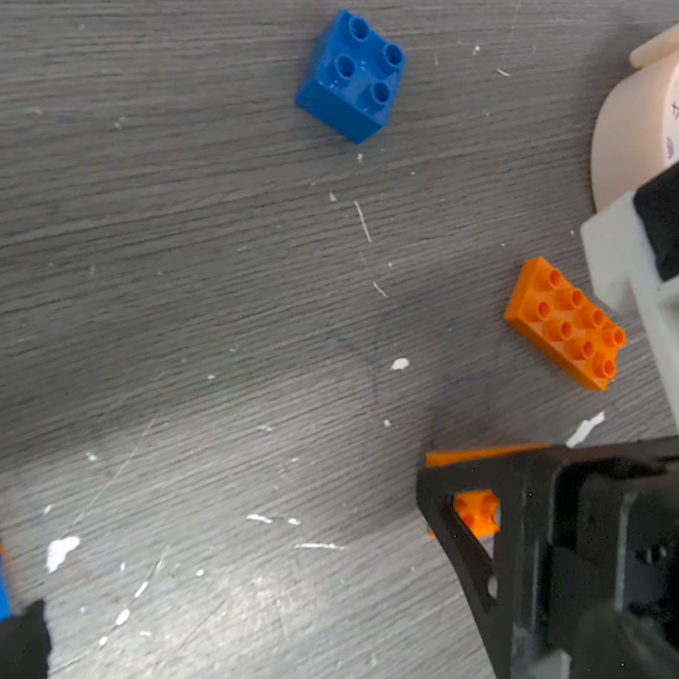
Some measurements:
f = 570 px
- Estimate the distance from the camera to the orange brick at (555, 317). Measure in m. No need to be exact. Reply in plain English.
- The orange brick at (555, 317) sits about 0.26 metres away.
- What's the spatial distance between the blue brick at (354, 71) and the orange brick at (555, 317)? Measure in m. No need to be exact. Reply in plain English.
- It comes to 0.14 metres.
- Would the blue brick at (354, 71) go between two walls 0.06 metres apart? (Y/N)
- Y
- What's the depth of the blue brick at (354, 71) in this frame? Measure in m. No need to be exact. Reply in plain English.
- Maybe 0.21 metres.
